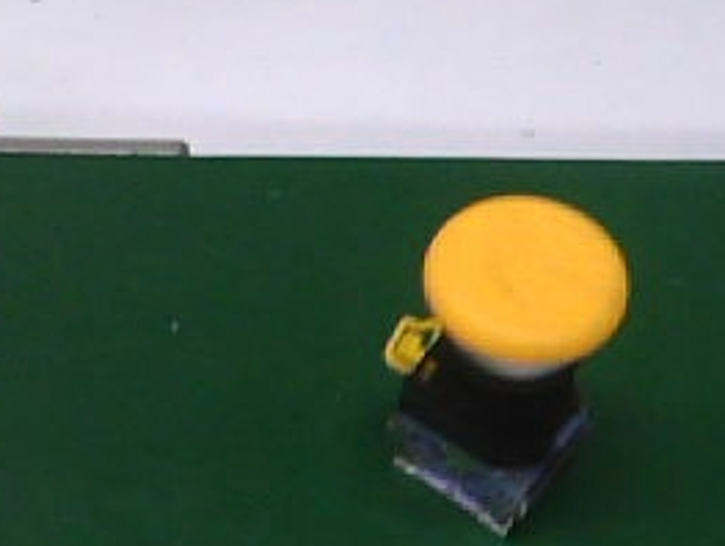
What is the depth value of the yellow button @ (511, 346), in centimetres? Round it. roughly 25 centimetres
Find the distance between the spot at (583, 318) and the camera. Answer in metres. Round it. roughly 0.25 metres
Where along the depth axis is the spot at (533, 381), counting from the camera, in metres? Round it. roughly 0.26 metres
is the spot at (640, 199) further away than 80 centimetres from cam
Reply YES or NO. NO
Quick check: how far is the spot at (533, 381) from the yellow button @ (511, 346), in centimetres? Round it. roughly 2 centimetres
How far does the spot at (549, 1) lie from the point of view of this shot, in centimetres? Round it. roughly 50 centimetres
